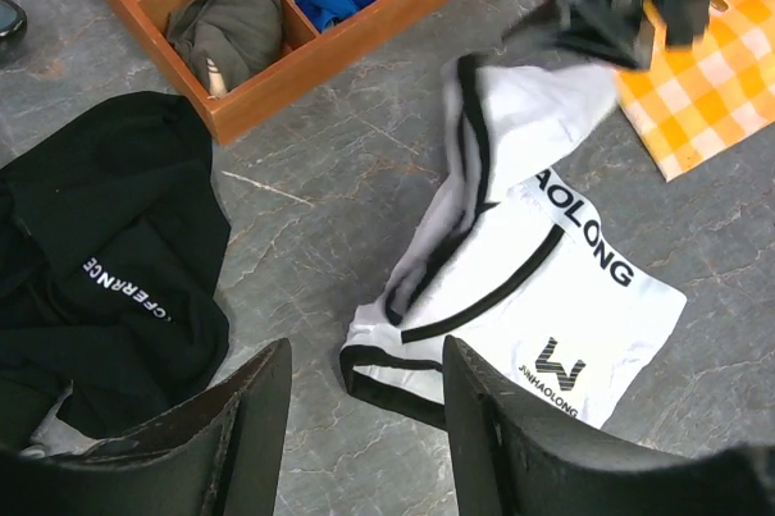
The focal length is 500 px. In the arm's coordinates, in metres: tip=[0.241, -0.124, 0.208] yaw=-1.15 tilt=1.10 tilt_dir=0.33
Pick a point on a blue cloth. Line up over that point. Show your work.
Blue cloth: at (329, 1)
Where the gripper would land: (324, 377)
Gap right in the image ≈ -0.003 m
Gap up in the image ≈ 0.238 m
Image right, in the arm's axes = (cos(yaw), sin(yaw)) = (cos(-1.15), sin(-1.15)) = (0.408, -0.913)
Image up, in the arm's axes = (-sin(yaw), cos(yaw)) = (0.913, 0.408)
Move = gap right × image right + gap up × image up = -0.003 × (0.408, -0.913) + 0.238 × (0.913, 0.408) = (0.216, 0.100) m
Target = tip + move = (0.241, -0.124) + (0.216, 0.100) = (0.457, -0.024) m
Length of the move = √(0.216² + 0.100²) = 0.238 m
Already lined up (within 0.02 m)? 0.238 ≥ 0.02, so no
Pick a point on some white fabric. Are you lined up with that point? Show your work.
White fabric: at (609, 315)
Where the gripper would land: (324, 377)
Gap right in the image ≈ 0.216 m
Gap up in the image ≈ 0.046 m
Image right, in the arm's axes = (cos(yaw), sin(yaw)) = (cos(-1.15), sin(-1.15)) = (0.408, -0.913)
Image up, in the arm's axes = (-sin(yaw), cos(yaw)) = (0.913, 0.408)
Move = gap right × image right + gap up × image up = 0.216 × (0.408, -0.913) + 0.046 × (0.913, 0.408) = (0.130, -0.178) m
Target = tip + move = (0.241, -0.124) + (0.130, -0.178) = (0.371, -0.302) m
Length of the move = √(0.130² + (-0.178)²) = 0.220 m
Lined up (within 0.02 m)? 0.220 ≥ 0.02, so no
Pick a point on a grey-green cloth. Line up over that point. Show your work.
Grey-green cloth: at (229, 24)
Where the gripper would land: (324, 377)
Gap right in the image ≈ -0.067 m
Gap up in the image ≈ 0.222 m
Image right, in the arm's axes = (cos(yaw), sin(yaw)) = (cos(-1.15), sin(-1.15)) = (0.408, -0.913)
Image up, in the arm's axes = (-sin(yaw), cos(yaw)) = (0.913, 0.408)
Move = gap right × image right + gap up × image up = -0.067 × (0.408, -0.913) + 0.222 × (0.913, 0.408) = (0.175, 0.152) m
Target = tip + move = (0.241, -0.124) + (0.175, 0.152) = (0.416, 0.028) m
Length of the move = √(0.175² + 0.152²) = 0.232 m
Already lined up (within 0.02 m)? 0.232 ≥ 0.02, so no
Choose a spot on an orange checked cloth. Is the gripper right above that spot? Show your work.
Orange checked cloth: at (702, 97)
Where the gripper would land: (324, 377)
Gap right in the image ≈ 0.319 m
Gap up in the image ≈ 0.233 m
Image right, in the arm's axes = (cos(yaw), sin(yaw)) = (cos(-1.15), sin(-1.15)) = (0.408, -0.913)
Image up, in the arm's axes = (-sin(yaw), cos(yaw)) = (0.913, 0.408)
Move = gap right × image right + gap up × image up = 0.319 × (0.408, -0.913) + 0.233 × (0.913, 0.408) = (0.343, -0.196) m
Target = tip + move = (0.241, -0.124) + (0.343, -0.196) = (0.584, -0.320) m
Length of the move = √(0.343² + (-0.196)²) = 0.395 m
Lined up (within 0.02 m)? 0.395 ≥ 0.02, so no
